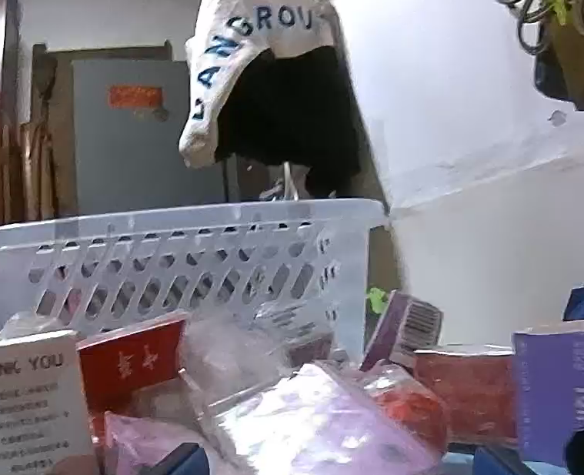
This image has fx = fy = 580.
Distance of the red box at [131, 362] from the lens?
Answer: About 9 in.
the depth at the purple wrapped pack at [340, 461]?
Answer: Roughly 5 in from the viewpoint.
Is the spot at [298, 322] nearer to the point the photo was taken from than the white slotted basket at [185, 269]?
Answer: Yes
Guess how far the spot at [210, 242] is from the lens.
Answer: The spot at [210, 242] sits about 14 in away.
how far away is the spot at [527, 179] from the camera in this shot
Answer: I'd say 39 in.
